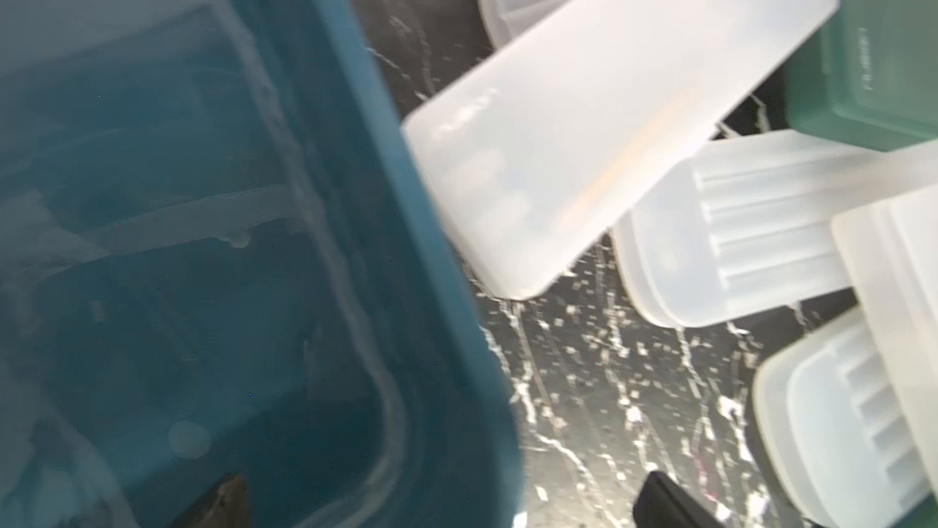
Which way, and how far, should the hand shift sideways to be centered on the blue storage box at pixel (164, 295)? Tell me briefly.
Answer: 100 millimetres to the left, approximately.
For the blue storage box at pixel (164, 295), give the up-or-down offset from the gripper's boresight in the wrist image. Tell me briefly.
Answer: Move 9 millimetres up.
